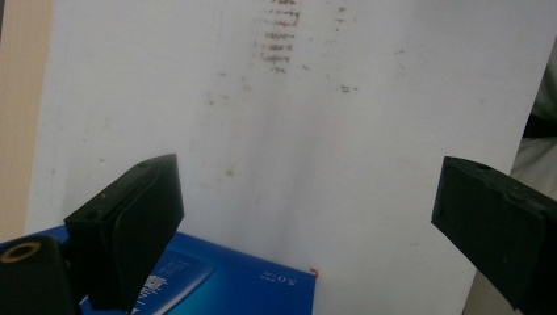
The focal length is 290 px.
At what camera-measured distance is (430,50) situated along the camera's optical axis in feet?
0.85

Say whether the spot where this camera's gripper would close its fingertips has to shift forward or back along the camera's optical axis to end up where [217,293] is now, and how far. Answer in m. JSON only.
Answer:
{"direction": "forward", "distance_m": 0.116}

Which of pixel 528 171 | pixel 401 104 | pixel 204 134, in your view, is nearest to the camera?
pixel 401 104

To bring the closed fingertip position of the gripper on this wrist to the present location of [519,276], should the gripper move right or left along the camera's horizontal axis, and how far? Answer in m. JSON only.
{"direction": "right", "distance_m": 0.043}

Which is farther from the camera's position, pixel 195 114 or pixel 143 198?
pixel 195 114

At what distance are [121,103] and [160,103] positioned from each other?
49 mm

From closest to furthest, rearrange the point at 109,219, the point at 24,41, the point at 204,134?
the point at 109,219, the point at 204,134, the point at 24,41

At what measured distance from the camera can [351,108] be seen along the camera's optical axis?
275mm

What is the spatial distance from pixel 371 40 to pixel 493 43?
10.5 centimetres

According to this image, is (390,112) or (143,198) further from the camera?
(390,112)

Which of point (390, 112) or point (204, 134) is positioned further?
point (204, 134)

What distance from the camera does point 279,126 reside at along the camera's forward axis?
0.946 ft

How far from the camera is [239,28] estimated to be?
28.8 centimetres

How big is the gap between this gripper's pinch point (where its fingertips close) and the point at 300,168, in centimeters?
17.5

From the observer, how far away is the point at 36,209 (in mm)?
349

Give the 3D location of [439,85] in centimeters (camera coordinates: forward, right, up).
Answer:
(26.1, 14.8, 6.6)

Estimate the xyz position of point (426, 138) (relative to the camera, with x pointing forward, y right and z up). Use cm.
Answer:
(26.6, 13.8, 1.8)

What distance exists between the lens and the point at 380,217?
0.28 m

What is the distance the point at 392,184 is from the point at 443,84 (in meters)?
0.10

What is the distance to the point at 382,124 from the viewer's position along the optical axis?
27.2 centimetres

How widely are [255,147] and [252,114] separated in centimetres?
3.4

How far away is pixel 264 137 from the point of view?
29.2cm

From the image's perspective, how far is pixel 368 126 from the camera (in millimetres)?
274

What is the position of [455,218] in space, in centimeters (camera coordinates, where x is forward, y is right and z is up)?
(8.3, 5.2, -1.8)

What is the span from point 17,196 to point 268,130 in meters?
0.33

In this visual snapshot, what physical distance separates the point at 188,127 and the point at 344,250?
8.13 inches

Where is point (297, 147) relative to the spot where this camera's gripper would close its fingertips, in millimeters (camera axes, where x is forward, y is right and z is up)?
(173, 9, 18)
